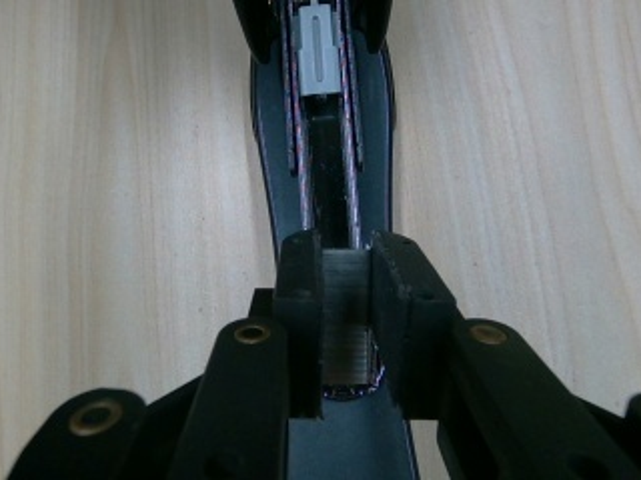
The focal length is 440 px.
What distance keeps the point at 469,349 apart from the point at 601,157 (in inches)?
5.36

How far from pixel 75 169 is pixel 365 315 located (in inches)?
5.41

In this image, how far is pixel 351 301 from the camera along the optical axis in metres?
0.11

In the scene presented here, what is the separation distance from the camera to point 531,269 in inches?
6.34

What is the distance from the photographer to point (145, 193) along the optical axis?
17.1cm

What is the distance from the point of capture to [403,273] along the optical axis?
0.08 m

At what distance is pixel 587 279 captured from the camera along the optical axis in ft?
0.52

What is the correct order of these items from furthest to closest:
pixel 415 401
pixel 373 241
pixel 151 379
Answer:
pixel 151 379 > pixel 373 241 > pixel 415 401

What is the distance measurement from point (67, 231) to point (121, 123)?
0.161 ft

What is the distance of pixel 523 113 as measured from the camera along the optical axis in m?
0.17

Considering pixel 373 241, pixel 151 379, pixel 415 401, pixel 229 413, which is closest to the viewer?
pixel 229 413

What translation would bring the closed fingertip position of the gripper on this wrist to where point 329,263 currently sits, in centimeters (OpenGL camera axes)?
(-0.3, 0.1, 0.6)

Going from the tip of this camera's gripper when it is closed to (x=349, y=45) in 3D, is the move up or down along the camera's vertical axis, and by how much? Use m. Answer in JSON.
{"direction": "up", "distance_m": 0.066}

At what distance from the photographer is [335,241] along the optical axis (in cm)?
11.2

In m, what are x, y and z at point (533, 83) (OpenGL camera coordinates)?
(0.083, 0.061, -0.170)

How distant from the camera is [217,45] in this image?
0.18 meters

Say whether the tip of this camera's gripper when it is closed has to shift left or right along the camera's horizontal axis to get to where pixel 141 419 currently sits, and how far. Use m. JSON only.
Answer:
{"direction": "left", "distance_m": 0.029}

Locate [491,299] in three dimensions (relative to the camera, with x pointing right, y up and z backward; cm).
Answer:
(6.2, -2.2, -16.0)

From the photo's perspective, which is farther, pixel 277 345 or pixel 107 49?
pixel 107 49

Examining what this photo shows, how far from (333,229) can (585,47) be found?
0.14m

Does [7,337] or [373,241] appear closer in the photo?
[373,241]

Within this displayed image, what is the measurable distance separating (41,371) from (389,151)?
6.11 inches

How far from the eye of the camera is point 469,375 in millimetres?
64

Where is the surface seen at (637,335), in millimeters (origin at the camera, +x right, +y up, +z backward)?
(112, -34, -156)

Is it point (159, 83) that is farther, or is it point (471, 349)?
point (159, 83)

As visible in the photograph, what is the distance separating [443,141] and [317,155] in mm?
62

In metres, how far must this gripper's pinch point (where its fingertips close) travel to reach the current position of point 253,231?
0.06
